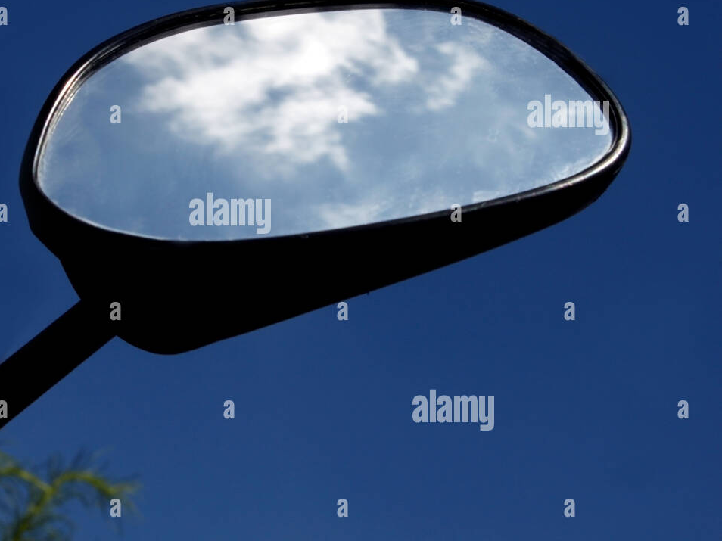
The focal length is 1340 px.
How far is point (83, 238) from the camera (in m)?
0.285
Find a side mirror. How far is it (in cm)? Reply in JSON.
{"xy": [275, 181], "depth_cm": 35.6}
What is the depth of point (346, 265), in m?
0.265
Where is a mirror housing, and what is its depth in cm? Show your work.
Position in the image: (295, 262)
Opposite edges: (63, 262), (624, 135)
Apparent size = √((624 - 63)² + (262 - 135)²) = 575 px
True size ≈ 11.9 cm
Distance = focal length · true size / apparent size = 1340 · 11.9 / 575 = 27.7 cm
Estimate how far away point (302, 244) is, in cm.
26.4
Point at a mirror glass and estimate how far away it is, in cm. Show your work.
Position in the image: (317, 126)
Opposite edges: (42, 150), (608, 107)
Apparent size = √((608 - 42)² + (150 - 107)²) = 568 px
True size ≈ 16.3 cm
Distance = focal length · true size / apparent size = 1340 · 16.3 / 568 = 38.5 cm
